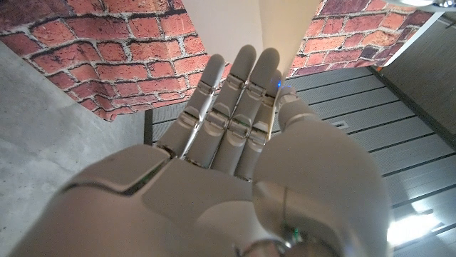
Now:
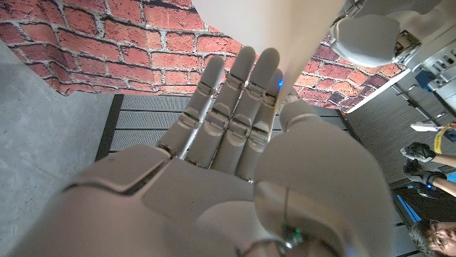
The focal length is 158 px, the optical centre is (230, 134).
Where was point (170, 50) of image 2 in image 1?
[189, 54]
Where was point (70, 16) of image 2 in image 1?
[103, 50]
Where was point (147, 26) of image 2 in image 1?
[165, 37]
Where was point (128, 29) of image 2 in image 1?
[150, 46]
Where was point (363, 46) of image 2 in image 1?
out of view
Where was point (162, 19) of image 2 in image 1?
[178, 26]
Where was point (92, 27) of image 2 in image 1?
[122, 54]
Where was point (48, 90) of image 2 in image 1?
[97, 120]
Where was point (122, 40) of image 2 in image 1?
[147, 57]
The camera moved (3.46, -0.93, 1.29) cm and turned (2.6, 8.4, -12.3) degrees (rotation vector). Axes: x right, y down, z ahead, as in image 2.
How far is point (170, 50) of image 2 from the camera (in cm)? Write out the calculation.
Same point in image 1: (189, 54)
Lens distortion: small, but non-square pixels can throw off triangulation
Depth by eye ≈ 56.6 cm
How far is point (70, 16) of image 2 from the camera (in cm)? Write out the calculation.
Same point in image 1: (103, 50)
Lens distortion: small, but non-square pixels can throw off triangulation
Depth by eye ≈ 48.1 cm
